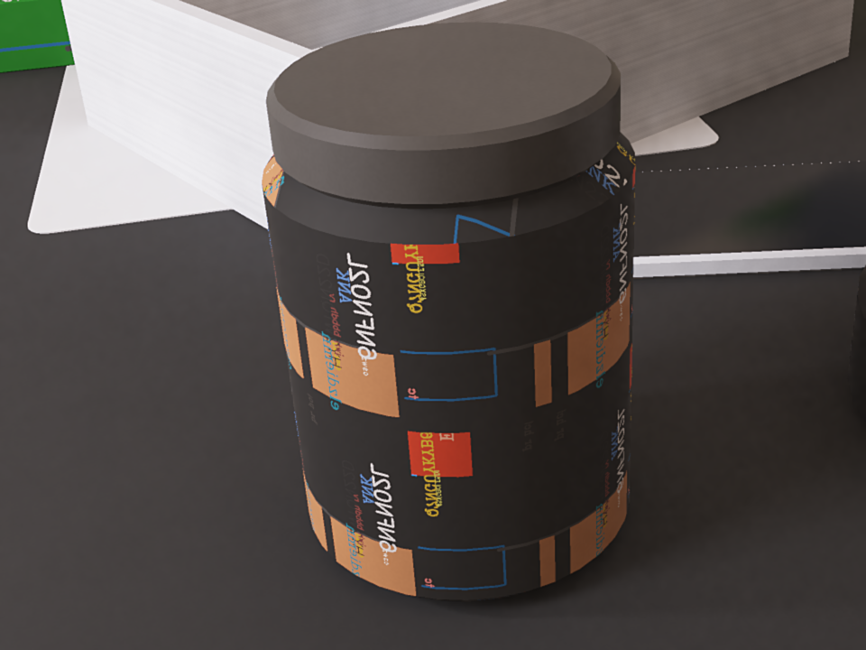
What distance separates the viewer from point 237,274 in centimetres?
44.5

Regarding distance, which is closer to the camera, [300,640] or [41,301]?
[300,640]

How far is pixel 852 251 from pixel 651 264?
0.216 ft

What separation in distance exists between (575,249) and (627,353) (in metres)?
0.042

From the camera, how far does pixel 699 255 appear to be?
41.8 cm

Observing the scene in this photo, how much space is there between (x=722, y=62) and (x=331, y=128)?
1.121 ft

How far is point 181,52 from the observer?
18.84 inches

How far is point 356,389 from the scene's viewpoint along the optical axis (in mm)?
264

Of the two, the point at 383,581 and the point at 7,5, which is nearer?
the point at 383,581

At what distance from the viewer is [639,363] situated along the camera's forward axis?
0.377 meters

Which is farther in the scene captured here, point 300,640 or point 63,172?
point 63,172

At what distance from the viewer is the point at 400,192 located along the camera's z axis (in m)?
0.239

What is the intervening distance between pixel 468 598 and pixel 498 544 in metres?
0.016

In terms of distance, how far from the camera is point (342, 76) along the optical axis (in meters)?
0.267

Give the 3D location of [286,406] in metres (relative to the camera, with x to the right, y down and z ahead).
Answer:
(-0.043, 0.024, 0.369)

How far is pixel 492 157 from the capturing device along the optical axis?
9.27 inches

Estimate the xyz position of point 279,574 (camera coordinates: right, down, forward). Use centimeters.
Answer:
(-3.7, 6.1, 30.6)
